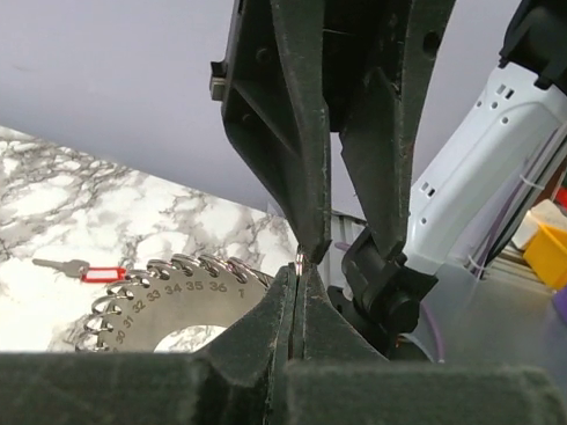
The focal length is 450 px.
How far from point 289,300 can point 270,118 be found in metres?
0.09

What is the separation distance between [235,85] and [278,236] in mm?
489

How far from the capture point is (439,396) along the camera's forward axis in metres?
0.03

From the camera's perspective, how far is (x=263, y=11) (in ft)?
0.55

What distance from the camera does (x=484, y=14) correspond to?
23.67 inches

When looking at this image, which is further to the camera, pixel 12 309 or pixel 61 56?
pixel 61 56

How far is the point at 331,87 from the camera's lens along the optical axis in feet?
0.65

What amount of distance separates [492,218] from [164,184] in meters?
0.53

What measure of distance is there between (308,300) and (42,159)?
0.63 meters

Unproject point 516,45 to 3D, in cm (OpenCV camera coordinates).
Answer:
(19.3, -13.8, 36.2)

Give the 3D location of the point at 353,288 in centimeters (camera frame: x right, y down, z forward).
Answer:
(7.0, 7.7, 44.8)

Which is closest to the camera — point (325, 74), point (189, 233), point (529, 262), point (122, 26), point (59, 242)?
point (325, 74)

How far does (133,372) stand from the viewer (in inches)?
1.33

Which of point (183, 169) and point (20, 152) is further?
point (183, 169)

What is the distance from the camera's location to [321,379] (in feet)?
0.10

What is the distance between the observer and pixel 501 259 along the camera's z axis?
0.85 m

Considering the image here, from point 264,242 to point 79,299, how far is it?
259mm

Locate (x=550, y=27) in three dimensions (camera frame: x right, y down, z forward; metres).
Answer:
(0.210, -0.146, 0.343)

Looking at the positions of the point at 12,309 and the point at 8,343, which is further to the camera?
the point at 12,309

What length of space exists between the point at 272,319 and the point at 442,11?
0.13 meters

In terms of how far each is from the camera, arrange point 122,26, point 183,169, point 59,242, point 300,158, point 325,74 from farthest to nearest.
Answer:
1. point 183,169
2. point 122,26
3. point 59,242
4. point 325,74
5. point 300,158

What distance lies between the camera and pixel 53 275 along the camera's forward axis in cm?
47.1

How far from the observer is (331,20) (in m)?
0.18
